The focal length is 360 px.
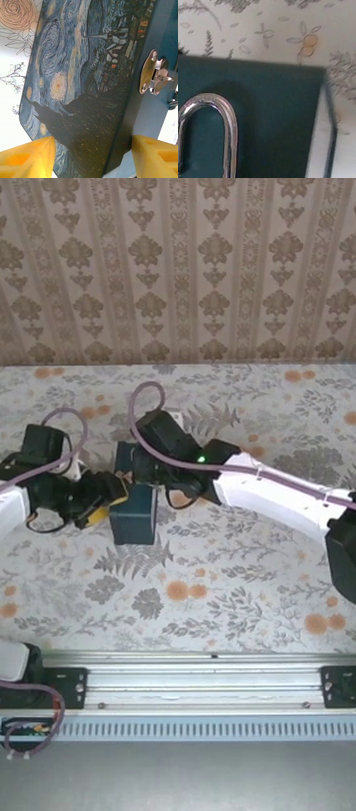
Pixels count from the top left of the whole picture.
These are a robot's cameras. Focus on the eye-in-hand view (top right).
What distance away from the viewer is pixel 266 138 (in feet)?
0.400

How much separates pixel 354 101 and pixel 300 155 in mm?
136

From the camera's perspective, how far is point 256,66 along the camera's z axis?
133 mm

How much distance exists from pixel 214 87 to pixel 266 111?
22 millimetres

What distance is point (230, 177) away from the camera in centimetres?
10.5

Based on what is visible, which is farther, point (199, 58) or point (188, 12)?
point (188, 12)

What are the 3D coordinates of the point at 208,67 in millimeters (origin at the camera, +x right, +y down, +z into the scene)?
(-22, -8, 136)

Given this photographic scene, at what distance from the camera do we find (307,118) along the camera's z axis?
0.397ft

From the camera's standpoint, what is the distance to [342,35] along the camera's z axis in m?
0.261

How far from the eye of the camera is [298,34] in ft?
0.883

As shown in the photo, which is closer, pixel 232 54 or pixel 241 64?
pixel 241 64

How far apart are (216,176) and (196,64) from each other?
0.044m

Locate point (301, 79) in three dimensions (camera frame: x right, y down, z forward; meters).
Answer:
(0.011, -0.003, 0.126)

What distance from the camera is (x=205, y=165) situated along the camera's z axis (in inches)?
4.86

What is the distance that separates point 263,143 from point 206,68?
0.037 m

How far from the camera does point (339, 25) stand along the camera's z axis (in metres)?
0.264

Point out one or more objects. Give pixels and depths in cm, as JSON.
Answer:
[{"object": "silver shackle", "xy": [230, 140], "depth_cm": 10.8}, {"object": "dark blue box", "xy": [282, 123], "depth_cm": 12.2}]

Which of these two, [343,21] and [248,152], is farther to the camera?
[343,21]
